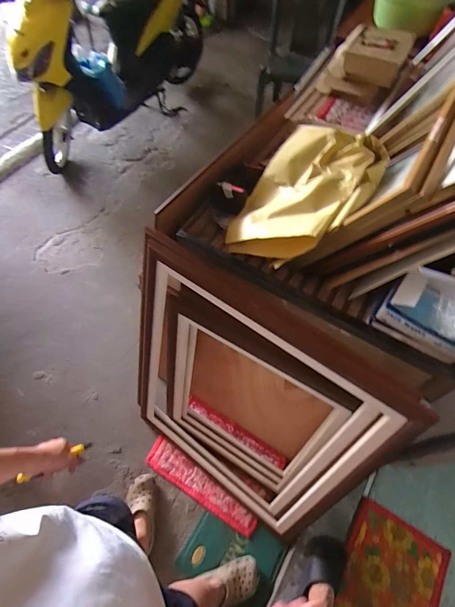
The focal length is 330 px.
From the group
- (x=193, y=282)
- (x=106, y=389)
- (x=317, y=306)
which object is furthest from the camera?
(x=106, y=389)

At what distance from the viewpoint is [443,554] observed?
1.20 m

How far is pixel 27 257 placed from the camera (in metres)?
1.83

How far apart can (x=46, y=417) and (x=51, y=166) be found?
1.60 metres

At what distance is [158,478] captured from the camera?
1287 millimetres

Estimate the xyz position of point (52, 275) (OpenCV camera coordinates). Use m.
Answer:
(-0.962, -0.152, 1.817)

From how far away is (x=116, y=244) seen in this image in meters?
1.88

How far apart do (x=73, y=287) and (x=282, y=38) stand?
82.49 inches

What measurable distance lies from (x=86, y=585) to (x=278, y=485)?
0.99m

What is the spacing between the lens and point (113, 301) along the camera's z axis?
5.652 feet

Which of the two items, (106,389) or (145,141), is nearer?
(106,389)

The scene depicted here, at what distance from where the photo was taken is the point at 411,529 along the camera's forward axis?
121.6 cm

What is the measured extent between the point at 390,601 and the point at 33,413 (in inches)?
59.34

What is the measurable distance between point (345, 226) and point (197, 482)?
109.3cm

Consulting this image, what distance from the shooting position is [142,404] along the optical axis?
1.35 m

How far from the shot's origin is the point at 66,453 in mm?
683

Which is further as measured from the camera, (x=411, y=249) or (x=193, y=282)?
(x=193, y=282)

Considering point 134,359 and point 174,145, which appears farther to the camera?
point 174,145

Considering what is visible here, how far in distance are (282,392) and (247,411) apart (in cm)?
27.7

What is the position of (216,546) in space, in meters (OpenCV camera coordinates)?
(-0.040, 0.871, 1.189)

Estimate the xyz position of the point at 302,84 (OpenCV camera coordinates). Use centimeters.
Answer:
(30.7, -90.0, 135.8)

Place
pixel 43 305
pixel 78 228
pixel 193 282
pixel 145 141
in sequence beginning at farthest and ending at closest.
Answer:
pixel 145 141, pixel 78 228, pixel 43 305, pixel 193 282

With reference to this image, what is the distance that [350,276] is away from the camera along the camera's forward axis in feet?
2.48
